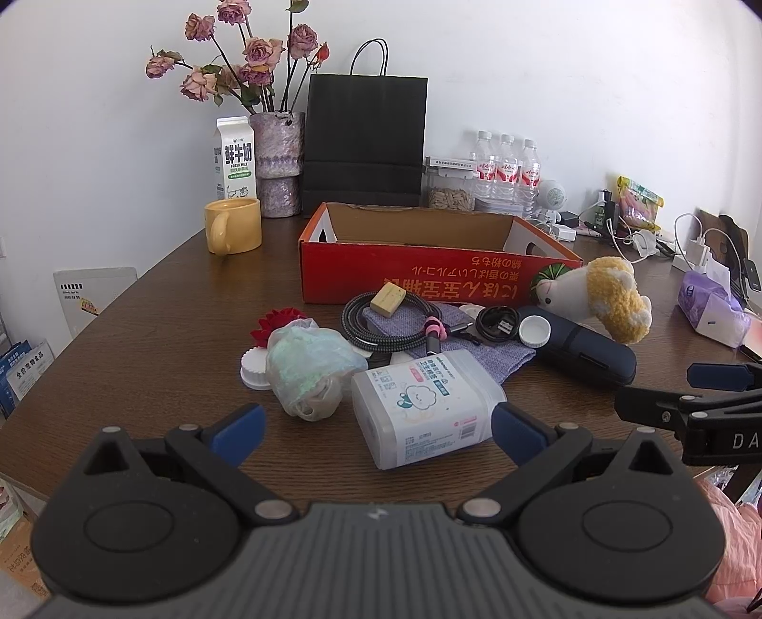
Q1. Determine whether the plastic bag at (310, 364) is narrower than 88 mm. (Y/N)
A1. Y

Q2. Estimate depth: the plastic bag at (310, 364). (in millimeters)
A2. 216 mm

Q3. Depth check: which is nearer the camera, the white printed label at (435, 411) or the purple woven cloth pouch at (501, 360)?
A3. The white printed label

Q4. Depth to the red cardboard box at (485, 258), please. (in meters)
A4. 0.364 m

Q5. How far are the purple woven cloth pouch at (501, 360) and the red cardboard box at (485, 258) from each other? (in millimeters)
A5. 130 mm

